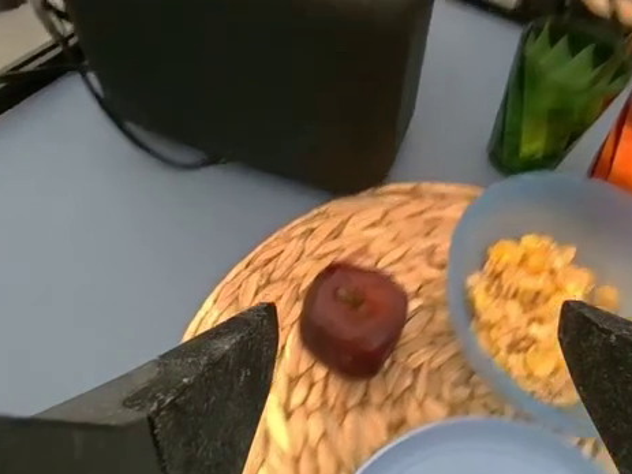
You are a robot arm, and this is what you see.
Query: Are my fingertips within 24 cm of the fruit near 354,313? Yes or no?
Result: yes
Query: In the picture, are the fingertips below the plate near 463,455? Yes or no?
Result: no
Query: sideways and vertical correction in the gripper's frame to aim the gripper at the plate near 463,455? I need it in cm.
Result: 3.4 cm right and 13.6 cm down
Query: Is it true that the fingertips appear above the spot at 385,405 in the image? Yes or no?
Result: yes
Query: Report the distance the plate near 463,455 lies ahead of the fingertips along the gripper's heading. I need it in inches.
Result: 3.7 in
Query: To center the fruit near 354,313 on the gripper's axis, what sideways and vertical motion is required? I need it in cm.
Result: 2.5 cm left and 5.2 cm down
